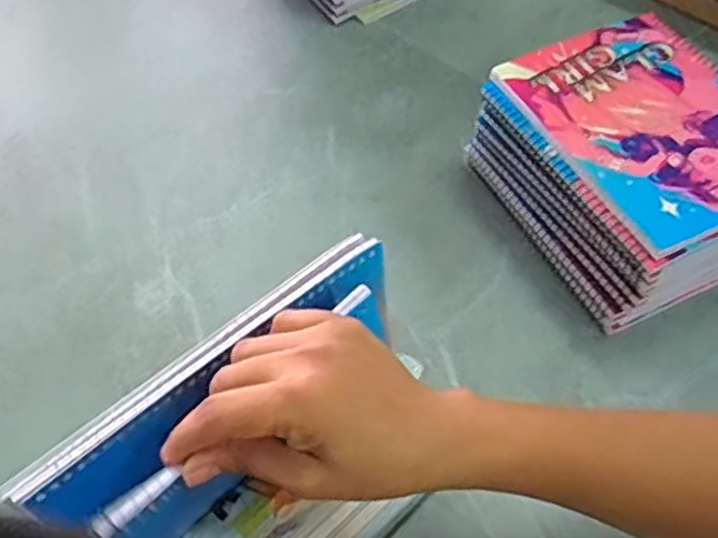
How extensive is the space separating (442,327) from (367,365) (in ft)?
0.800

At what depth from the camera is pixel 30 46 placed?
0.805 m

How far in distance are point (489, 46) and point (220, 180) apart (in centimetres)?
30.0

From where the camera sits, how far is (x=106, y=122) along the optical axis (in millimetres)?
725

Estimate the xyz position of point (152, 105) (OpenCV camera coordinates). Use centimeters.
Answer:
(-20.8, -16.4, 73.3)

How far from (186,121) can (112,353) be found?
0.859 feet

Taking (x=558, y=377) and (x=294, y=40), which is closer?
(x=558, y=377)

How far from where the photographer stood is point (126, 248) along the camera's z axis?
604mm

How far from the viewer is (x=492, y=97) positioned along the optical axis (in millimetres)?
553

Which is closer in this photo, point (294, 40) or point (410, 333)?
point (410, 333)

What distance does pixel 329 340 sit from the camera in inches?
11.97

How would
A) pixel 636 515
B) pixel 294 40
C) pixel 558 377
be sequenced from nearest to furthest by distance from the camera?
pixel 636 515 < pixel 558 377 < pixel 294 40

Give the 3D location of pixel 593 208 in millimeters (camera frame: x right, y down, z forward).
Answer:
(156, -40, 483)

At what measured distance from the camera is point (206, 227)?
24.03 inches

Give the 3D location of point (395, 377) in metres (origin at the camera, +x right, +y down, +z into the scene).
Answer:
(0.016, 0.047, 0.316)

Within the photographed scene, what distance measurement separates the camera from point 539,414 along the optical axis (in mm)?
324

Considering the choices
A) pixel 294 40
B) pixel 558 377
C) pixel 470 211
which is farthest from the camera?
pixel 294 40

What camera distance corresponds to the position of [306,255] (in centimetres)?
58.8

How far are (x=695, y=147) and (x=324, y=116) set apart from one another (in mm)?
325

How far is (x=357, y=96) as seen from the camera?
2.263 feet

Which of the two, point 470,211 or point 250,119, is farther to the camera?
point 250,119

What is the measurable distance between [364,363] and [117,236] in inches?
14.78

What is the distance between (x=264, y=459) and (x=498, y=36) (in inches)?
22.41
